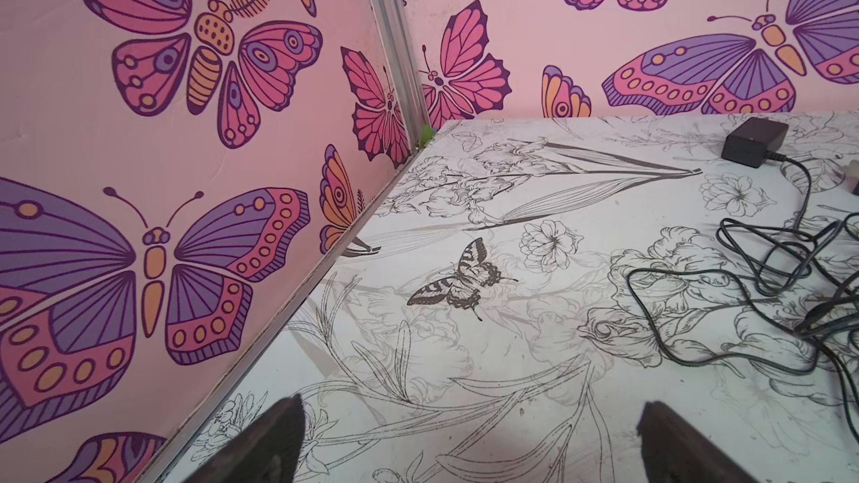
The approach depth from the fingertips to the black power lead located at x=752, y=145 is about 10.4in.
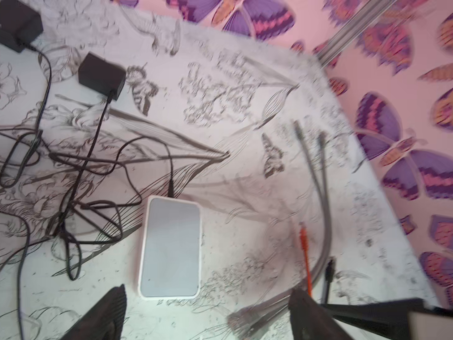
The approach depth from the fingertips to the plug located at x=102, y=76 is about 9.2in.
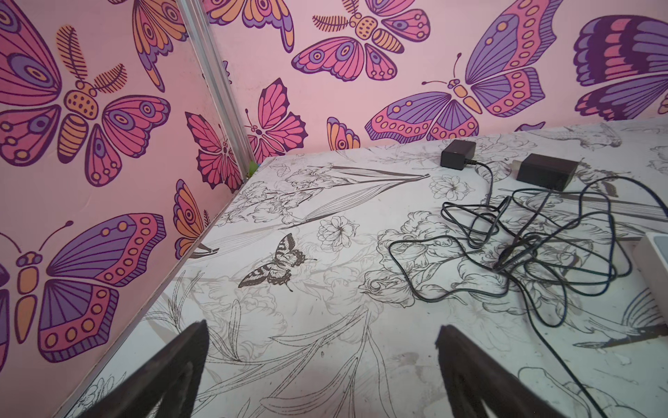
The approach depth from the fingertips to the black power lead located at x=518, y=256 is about 4.4in.
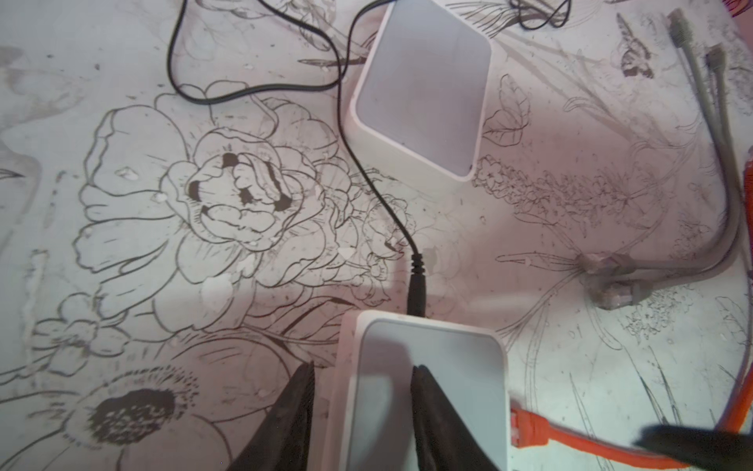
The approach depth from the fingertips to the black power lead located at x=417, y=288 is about 1.4in.
